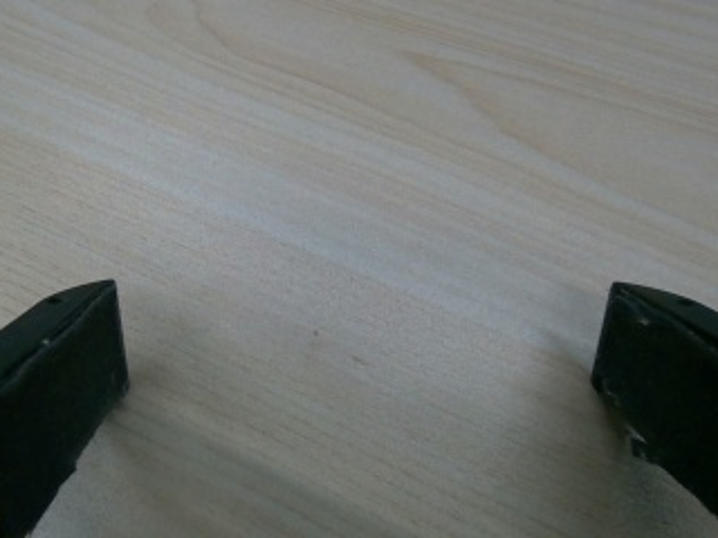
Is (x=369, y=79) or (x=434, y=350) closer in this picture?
(x=434, y=350)

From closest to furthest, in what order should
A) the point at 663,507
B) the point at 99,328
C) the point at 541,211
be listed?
the point at 99,328 < the point at 663,507 < the point at 541,211

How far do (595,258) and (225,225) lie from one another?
3.38 inches

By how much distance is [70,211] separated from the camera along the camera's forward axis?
0.111 m

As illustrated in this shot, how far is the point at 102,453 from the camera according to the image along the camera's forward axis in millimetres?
88

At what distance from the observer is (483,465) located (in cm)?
9.4

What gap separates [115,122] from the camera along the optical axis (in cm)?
12.4

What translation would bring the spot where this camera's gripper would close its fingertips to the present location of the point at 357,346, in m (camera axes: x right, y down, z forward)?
(0.001, 0.010, -0.010)

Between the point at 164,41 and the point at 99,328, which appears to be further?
the point at 164,41

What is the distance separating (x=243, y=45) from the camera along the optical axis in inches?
5.51

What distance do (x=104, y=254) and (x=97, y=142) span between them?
3.4 cm

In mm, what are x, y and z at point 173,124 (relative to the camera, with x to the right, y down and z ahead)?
(-49, -38, 125)

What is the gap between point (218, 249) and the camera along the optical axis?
0.110m

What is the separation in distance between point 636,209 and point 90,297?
12.1 centimetres

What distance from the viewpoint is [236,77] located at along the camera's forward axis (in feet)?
0.441

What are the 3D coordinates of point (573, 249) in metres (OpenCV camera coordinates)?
(0.049, -0.004, 0.117)

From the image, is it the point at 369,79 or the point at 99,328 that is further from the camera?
the point at 369,79

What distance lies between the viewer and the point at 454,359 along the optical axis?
0.103m

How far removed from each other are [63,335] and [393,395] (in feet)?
0.202

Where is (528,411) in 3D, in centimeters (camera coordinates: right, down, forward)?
(3.3, 2.8, 10.0)

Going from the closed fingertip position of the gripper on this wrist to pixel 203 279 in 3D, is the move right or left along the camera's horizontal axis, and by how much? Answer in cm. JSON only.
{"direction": "left", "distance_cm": 3.3}

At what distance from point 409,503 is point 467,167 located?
79 millimetres

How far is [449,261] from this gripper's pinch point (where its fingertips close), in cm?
2.3

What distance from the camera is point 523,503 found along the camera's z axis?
9.2cm

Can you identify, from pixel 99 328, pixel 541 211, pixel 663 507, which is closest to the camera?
pixel 99 328

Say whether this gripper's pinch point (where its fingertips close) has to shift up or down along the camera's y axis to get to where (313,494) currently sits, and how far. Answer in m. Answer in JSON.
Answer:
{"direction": "down", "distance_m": 0.035}

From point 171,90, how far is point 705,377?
13.2 cm
